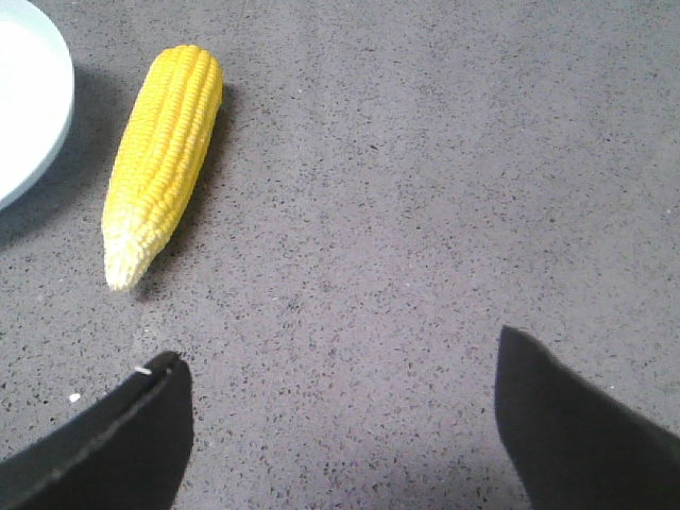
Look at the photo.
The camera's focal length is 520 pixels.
Left or right: which way must the jaws travel to line up with the plate at (x=36, y=66)? left
In gripper-forward terms, how far away is the plate at (x=36, y=66) from the tips? Measure in centimetres. 31.6
